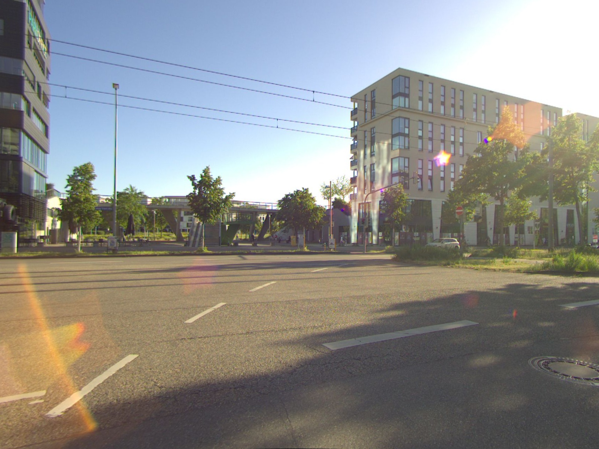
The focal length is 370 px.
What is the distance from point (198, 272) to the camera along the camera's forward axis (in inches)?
440

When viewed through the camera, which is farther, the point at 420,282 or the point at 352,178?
the point at 352,178

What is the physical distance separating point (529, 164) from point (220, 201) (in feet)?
74.5

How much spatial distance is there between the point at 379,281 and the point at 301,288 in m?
2.53

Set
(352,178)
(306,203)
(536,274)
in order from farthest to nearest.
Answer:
(352,178) → (306,203) → (536,274)

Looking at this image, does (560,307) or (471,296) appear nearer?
(560,307)

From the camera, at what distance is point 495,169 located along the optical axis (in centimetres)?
2535

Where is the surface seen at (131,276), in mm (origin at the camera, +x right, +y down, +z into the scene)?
(-4806, 1420, 10521)

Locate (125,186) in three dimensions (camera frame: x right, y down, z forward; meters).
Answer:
(-26.39, -5.50, 56.00)

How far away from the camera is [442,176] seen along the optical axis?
58.0 meters

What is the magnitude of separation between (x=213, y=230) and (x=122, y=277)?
37.5 meters

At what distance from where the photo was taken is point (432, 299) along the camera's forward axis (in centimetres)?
773

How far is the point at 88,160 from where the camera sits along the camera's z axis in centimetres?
2529

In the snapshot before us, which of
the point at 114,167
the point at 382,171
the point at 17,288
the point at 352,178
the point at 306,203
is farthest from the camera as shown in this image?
the point at 352,178

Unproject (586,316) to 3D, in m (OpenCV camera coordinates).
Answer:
(5.11, 1.57, 6.55)

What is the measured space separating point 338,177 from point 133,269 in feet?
223

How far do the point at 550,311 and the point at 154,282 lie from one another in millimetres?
8619

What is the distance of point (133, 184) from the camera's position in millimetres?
55500

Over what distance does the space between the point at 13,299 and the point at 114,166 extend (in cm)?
1976

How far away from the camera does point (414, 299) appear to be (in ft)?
25.1

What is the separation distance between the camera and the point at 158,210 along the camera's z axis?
7593cm

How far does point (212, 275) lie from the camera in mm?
10872

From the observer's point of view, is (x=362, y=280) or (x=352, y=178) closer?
(x=362, y=280)
